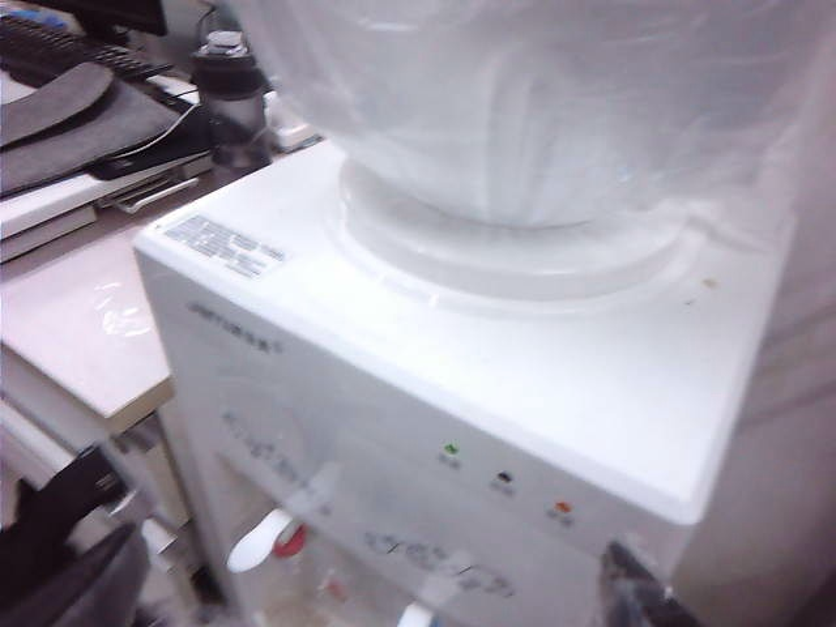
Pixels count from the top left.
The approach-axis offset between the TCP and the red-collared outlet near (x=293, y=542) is 182 mm.
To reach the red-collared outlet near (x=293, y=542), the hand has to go left.
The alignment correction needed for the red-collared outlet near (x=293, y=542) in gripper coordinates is 79 mm left and 241 mm down.
